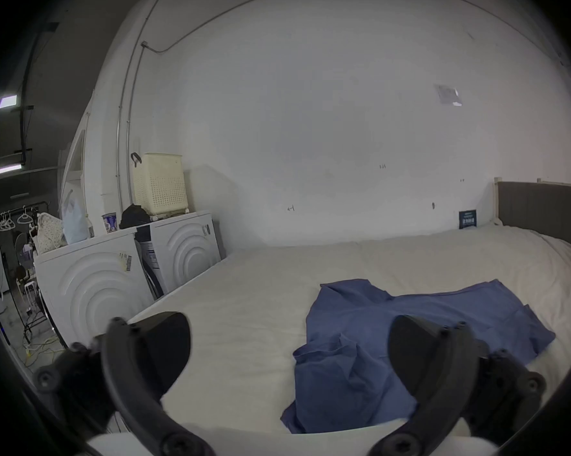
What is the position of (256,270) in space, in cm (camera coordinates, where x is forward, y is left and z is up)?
(87.1, 14.3, -20.9)

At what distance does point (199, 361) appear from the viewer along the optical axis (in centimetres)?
33.9

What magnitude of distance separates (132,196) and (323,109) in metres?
1.865

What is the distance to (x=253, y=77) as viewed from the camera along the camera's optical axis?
112.6cm

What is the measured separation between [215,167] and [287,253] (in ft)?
3.058

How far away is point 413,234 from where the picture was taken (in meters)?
1.035

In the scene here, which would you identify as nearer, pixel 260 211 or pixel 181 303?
pixel 181 303

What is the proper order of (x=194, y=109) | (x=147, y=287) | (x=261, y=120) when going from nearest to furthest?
1. (x=147, y=287)
2. (x=261, y=120)
3. (x=194, y=109)

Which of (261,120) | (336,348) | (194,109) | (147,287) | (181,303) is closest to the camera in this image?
(336,348)

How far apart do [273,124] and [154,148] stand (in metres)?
1.451

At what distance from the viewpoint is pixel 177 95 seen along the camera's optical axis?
1375 mm

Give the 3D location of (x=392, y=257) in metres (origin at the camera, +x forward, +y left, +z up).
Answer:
(0.748, -0.492, -0.137)

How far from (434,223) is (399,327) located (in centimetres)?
130.6

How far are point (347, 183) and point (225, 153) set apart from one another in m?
0.950

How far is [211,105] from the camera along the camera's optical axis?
1283mm

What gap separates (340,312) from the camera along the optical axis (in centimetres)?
45.2

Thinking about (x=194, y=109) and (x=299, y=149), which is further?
(x=194, y=109)

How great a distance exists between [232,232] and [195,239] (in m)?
0.369

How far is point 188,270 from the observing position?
104.1cm

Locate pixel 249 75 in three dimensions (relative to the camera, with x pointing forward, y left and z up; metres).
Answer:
(1.129, 0.299, 1.228)

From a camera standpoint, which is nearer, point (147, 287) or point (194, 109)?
point (147, 287)

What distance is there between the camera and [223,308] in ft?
1.879

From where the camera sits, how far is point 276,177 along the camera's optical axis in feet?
4.108
